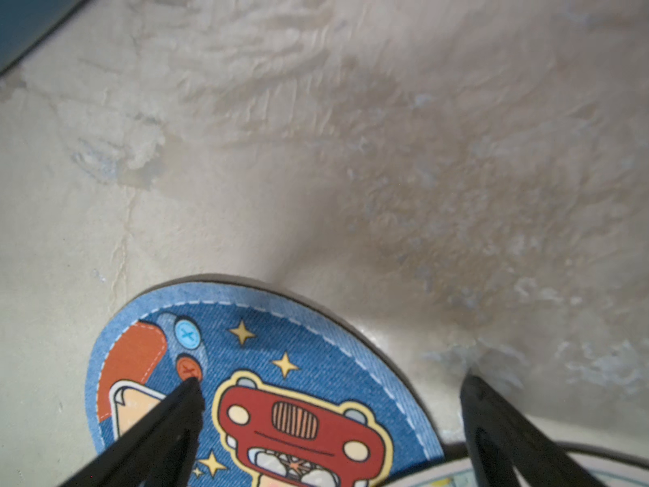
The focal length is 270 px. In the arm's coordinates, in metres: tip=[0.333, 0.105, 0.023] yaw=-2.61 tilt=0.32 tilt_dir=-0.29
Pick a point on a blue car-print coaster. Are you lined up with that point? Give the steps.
Blue car-print coaster: pixel (313, 418)
Spot straight below the gripper: (339, 375)
Offset right in the picture ≈ -0.010 m
Offset up in the picture ≈ -0.022 m
Picture right, in the arm's axes = (cos(yaw), sin(yaw)) = (cos(-2.61), sin(-2.61)) = (-0.862, -0.507)
Picture up, in the arm's axes = (-sin(yaw), cos(yaw)) = (0.507, -0.862)
Move = offset right × picture right + offset up × picture up = -0.010 × (-0.862, -0.507) + (-0.022) × (0.507, -0.862) = (-0.003, 0.024) m
New position = tip + move = (0.333, 0.105) + (-0.003, 0.024) = (0.330, 0.129) m
Distance to move = √((-0.003)² + 0.024²) = 0.024 m
Lined up (within 0.02 m)? 0.024 ≥ 0.02, so no
